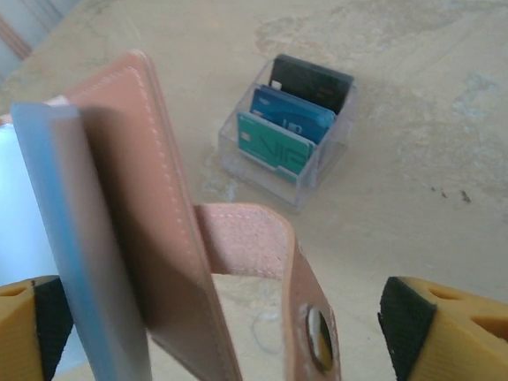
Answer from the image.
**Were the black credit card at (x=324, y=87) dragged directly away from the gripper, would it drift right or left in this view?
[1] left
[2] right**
2

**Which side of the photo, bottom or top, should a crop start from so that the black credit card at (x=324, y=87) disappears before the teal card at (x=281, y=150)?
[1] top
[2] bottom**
1

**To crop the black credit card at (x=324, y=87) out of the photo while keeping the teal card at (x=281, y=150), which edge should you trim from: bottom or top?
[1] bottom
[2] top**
2

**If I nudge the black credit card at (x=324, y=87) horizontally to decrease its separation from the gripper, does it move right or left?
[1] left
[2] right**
1

